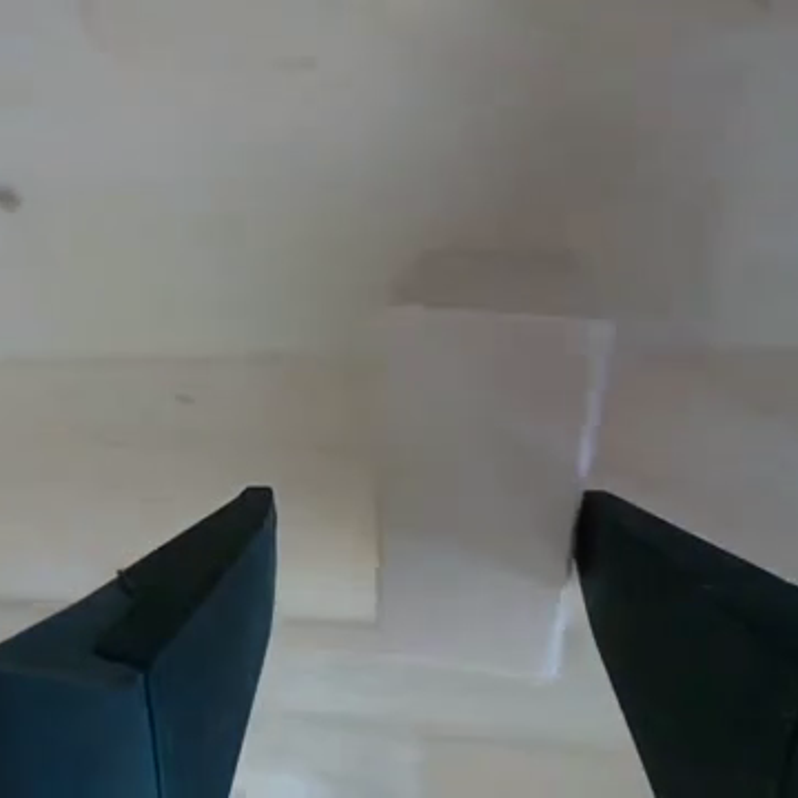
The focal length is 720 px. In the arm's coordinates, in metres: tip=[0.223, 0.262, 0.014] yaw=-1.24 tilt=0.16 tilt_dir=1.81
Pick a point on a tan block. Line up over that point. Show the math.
Tan block: at (482, 479)
Where the gripper would land: (425, 528)
Gap right in the picture ≈ 0.007 m
Gap up in the picture ≈ 0.009 m
Picture right, in the arm's axes = (cos(yaw), sin(yaw)) = (cos(-1.24), sin(-1.24)) = (0.325, -0.946)
Picture up, in the arm's axes = (-sin(yaw), cos(yaw)) = (0.946, 0.325)
Move = gap right × picture right + gap up × picture up = 0.007 × (0.325, -0.946) + 0.009 × (0.946, 0.325) = (0.011, -0.004) m
Goal = tip + move = (0.223, 0.262) + (0.011, -0.004) = (0.234, 0.258) m
Length of the move = √(0.011² + (-0.004)²) = 0.012 m
Lined up before the move (within 0.02 m)? 0.012 < 0.02, so yes
